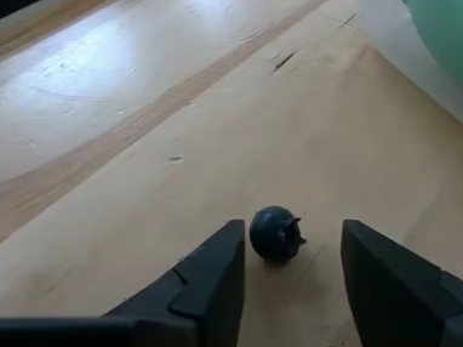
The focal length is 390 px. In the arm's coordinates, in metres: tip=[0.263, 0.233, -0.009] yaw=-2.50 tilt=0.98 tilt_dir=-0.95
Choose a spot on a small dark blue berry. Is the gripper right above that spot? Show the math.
Small dark blue berry: at (276, 235)
Spot straight below the gripper: (299, 244)
Offset right in the image ≈ -0.007 m
Offset up in the image ≈ 0.001 m
Image right, in the arm's axes = (cos(yaw), sin(yaw)) = (cos(-2.50), sin(-2.50)) = (-0.801, -0.598)
Image up, in the arm's axes = (-sin(yaw), cos(yaw)) = (0.598, -0.801)
Move = offset right * image right + offset up * image up = -0.007 * (-0.801, -0.598) + 0.001 * (0.598, -0.801) = (0.006, 0.003) m
Target = tip + move = (0.263, 0.233) + (0.006, 0.003) = (0.269, 0.236) m
Distance to move = sqrt(0.006^2 + 0.003^2) = 0.007 m
Lined up (within 0.02 m)? 0.007 < 0.02, so yes
